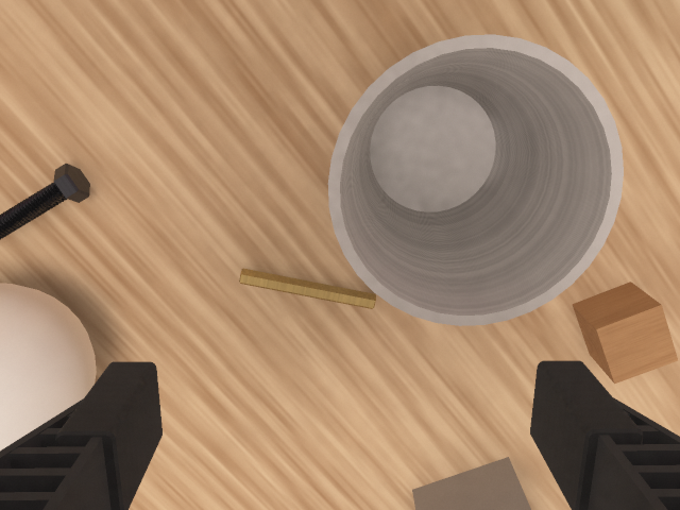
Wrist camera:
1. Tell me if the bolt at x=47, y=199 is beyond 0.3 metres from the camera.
No.
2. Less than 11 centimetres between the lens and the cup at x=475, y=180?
No.
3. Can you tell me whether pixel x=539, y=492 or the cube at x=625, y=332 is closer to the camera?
The cube at x=625, y=332.
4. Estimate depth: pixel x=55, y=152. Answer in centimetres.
~22.9 centimetres.
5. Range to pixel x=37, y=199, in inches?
~8.8 inches.
